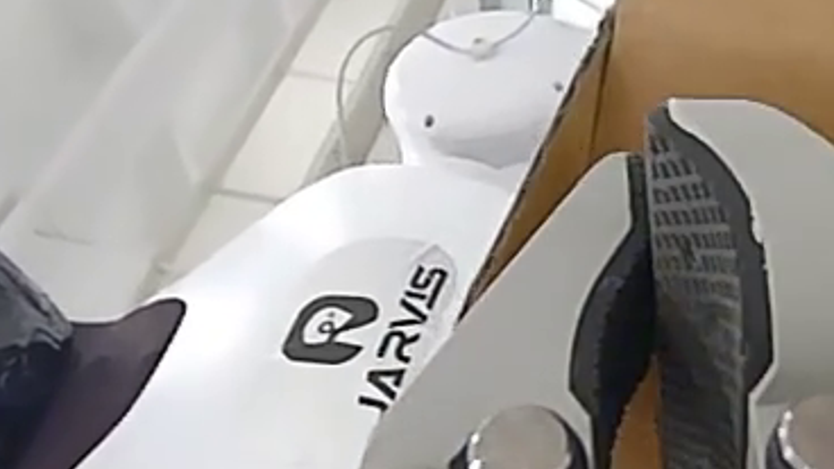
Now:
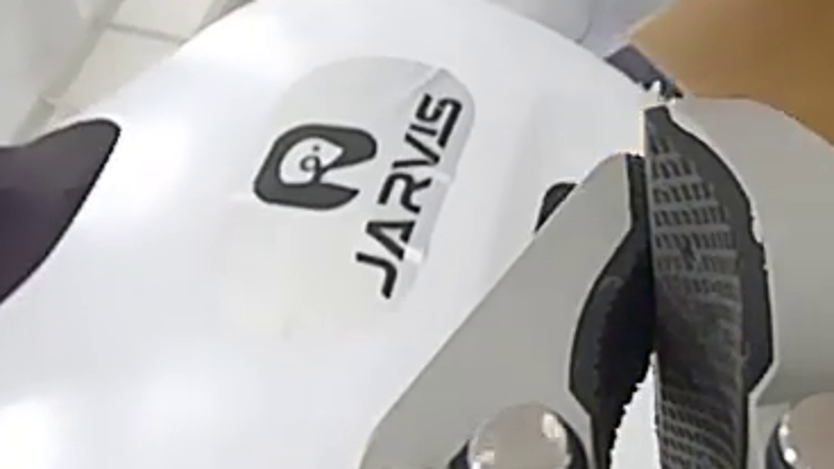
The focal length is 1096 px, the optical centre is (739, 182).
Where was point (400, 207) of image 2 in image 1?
[394, 358]
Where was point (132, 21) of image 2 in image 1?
[236, 185]
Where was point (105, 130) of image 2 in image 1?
[176, 306]
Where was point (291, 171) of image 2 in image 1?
[311, 333]
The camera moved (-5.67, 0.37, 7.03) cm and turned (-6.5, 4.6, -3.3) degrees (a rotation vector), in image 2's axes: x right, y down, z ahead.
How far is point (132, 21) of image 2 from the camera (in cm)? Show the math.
Same point in image 1: (236, 185)
Lens distortion: small
With the camera's turn undone = (236, 185) rotated by (6.5, -4.6, 3.3) degrees = (125, 25)
Disparity in x = 125 − 132 = -7 px, too small to triangulate
Depth by eye ≈ 506.1 cm
